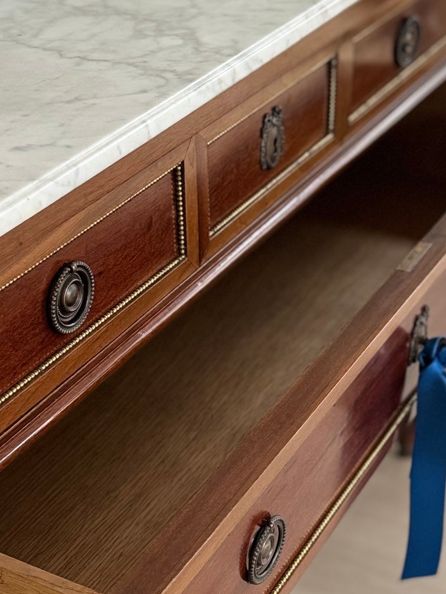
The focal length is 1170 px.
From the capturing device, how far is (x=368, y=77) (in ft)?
3.96

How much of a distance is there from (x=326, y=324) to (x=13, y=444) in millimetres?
460

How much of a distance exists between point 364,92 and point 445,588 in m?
0.60

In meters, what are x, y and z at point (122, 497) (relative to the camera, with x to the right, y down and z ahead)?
(-0.08, 0.15, 0.89)

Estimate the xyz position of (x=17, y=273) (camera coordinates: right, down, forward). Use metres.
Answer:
(-0.12, -0.01, 0.70)

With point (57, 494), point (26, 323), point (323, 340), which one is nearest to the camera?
point (26, 323)

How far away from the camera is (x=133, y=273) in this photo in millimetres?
847

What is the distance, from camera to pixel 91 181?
758 mm

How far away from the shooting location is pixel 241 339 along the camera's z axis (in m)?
1.11

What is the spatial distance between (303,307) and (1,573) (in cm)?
56

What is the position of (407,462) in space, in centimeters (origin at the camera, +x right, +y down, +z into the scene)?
(25, 23, 162)

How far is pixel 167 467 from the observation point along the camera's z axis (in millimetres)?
919

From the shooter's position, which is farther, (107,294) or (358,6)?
(358,6)

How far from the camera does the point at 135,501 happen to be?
2.90 feet

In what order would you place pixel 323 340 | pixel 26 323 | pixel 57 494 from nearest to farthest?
pixel 26 323
pixel 57 494
pixel 323 340

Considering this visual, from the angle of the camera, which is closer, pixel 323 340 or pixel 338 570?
pixel 323 340

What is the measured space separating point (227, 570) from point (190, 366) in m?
0.34

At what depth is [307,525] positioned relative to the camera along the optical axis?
874 millimetres

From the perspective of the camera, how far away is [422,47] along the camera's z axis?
4.42 ft

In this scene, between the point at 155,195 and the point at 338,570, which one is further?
the point at 338,570

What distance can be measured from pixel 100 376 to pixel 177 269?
127mm

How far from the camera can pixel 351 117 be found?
3.88ft

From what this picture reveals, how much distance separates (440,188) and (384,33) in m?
0.28
